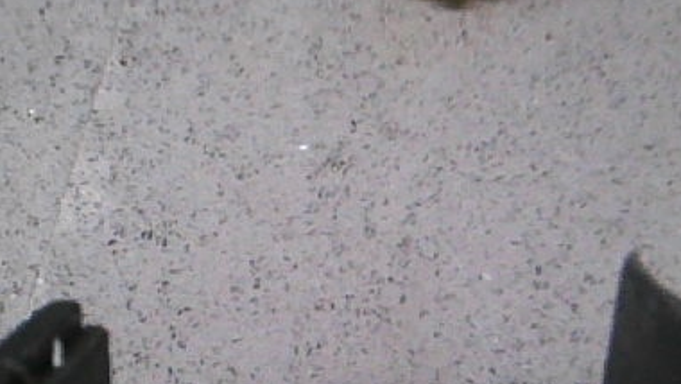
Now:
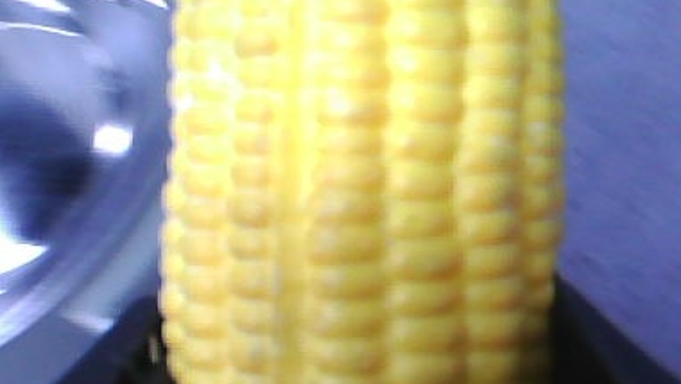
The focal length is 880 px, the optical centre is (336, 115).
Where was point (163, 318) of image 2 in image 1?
moved
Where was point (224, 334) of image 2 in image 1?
moved
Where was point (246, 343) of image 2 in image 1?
moved
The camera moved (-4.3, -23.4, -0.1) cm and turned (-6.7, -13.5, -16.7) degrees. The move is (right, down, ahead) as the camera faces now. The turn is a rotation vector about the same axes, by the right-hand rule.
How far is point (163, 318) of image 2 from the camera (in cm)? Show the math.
In image 1: it moved, so can't triangulate
Depth ≈ 9.5 cm
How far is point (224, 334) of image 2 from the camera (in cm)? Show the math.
In image 1: it moved, so can't triangulate
Depth ≈ 8.7 cm
